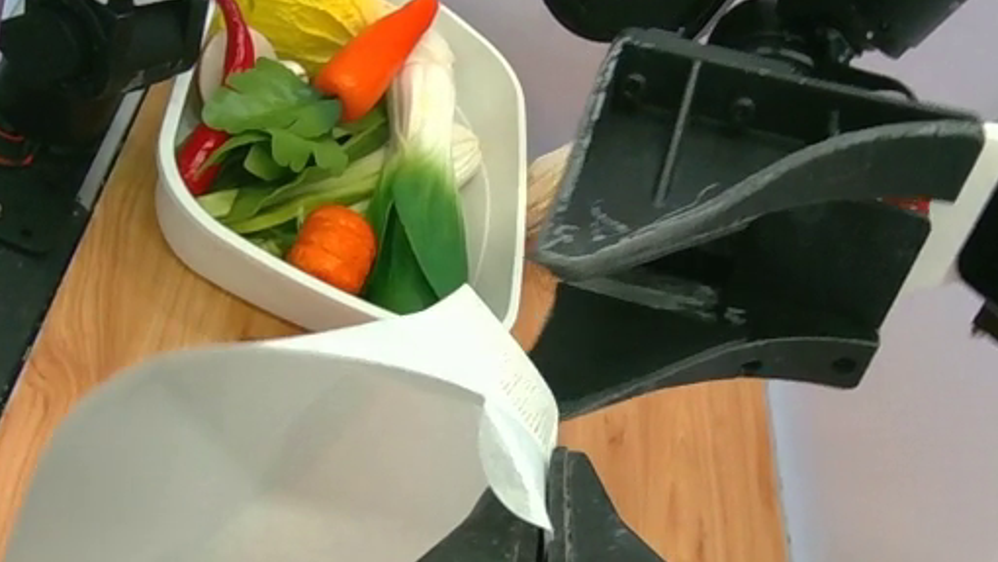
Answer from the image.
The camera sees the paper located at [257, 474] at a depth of 15.0 cm.
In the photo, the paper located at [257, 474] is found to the left of the gripper.
